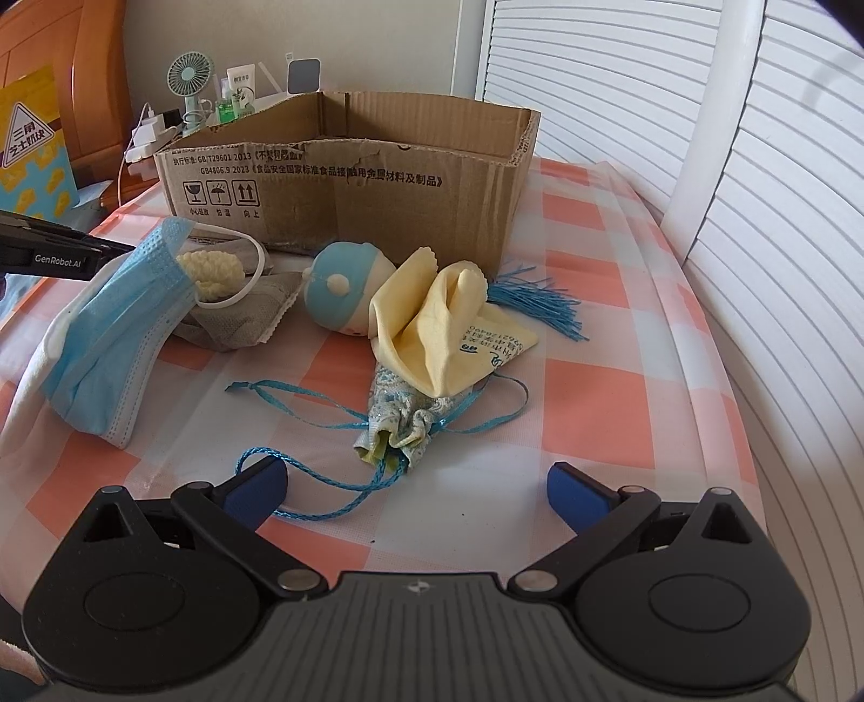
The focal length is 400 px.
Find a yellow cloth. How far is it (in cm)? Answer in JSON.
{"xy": [442, 337], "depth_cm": 14.9}
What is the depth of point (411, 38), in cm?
74.4
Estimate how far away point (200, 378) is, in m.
0.181
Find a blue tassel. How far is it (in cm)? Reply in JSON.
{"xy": [535, 298], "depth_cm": 22.7}
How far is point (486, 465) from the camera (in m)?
0.157
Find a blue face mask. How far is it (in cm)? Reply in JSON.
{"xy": [94, 386], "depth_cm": 12.8}
